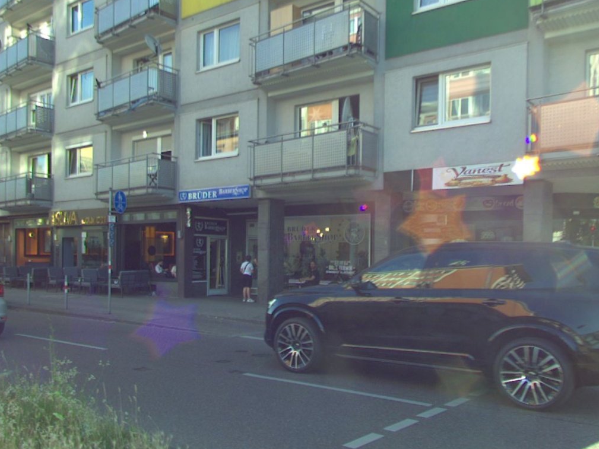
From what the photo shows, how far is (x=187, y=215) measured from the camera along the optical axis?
1926cm

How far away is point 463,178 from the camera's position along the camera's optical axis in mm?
14077

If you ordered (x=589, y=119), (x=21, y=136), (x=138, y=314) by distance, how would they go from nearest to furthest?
(x=589, y=119), (x=138, y=314), (x=21, y=136)

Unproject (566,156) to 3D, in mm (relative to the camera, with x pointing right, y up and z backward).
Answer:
(5156, 1272, -12324)

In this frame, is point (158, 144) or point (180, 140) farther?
point (158, 144)

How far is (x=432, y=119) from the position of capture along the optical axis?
14.7 meters

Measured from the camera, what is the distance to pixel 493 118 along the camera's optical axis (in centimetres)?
1377

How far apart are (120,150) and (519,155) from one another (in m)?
14.4

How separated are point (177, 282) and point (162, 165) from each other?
12.6ft

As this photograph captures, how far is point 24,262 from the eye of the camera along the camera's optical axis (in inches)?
1034

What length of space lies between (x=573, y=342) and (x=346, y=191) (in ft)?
32.6

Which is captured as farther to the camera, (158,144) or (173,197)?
(158,144)

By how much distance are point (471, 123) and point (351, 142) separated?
3.15 meters

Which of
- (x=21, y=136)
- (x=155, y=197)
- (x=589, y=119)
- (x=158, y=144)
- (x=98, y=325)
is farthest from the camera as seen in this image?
(x=21, y=136)

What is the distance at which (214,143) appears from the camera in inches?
740

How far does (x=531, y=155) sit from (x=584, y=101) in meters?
1.37

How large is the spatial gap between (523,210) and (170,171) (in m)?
11.0

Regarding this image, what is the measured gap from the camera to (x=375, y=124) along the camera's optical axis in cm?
1540

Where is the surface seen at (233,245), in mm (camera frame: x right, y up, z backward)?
(-2443, -741, -21593)

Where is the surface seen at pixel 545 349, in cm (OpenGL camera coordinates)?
(255, -128, -650)

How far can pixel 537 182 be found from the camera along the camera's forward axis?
43.7ft

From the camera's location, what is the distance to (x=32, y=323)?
1336 cm

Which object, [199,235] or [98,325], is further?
[199,235]
